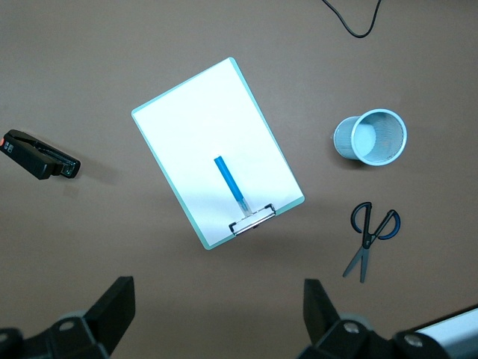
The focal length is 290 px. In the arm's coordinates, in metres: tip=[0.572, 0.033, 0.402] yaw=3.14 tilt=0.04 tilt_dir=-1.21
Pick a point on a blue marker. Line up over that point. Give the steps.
Blue marker: pixel (244, 207)
Going straight down, the gripper lands at: (236, 196)
Error right in the picture ≈ 0.015 m
Error up in the picture ≈ -0.022 m
Picture right, in the arm's axes = (cos(yaw), sin(yaw)) = (cos(3.14), sin(3.14)) = (-1.000, 0.002)
Picture up, in the arm's axes = (-sin(yaw), cos(yaw)) = (-0.002, -1.000)
Move = error right · picture right + error up · picture up = 0.015 · (-1.000, 0.002) + (-0.022) · (-0.002, -1.000) = (-0.015, 0.022) m
Goal = tip + move = (0.572, 0.033) + (-0.015, 0.022) = (0.557, 0.055) m
Length of the move = √((-0.015)² + 0.022²) = 0.027 m
Lined up to begin with (within 0.02 m)? 0.027 ≥ 0.02, so no
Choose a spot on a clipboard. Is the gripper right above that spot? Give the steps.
Clipboard: pixel (208, 119)
Going straight down, the gripper lands at: (236, 196)
Error right in the picture ≈ -0.052 m
Error up in the picture ≈ 0.149 m
Picture right, in the arm's axes = (cos(yaw), sin(yaw)) = (cos(3.14), sin(3.14)) = (-1.000, 0.002)
Picture up, in the arm's axes = (-sin(yaw), cos(yaw)) = (-0.002, -1.000)
Move = error right · picture right + error up · picture up = -0.052 · (-1.000, 0.002) + 0.149 · (-0.002, -1.000) = (0.052, -0.149) m
Goal = tip + move = (0.572, 0.033) + (0.052, -0.149) = (0.624, -0.116) m
Length of the move = √(0.052² + (-0.149)²) = 0.158 m
Lined up (within 0.02 m)? 0.158 ≥ 0.02, so no
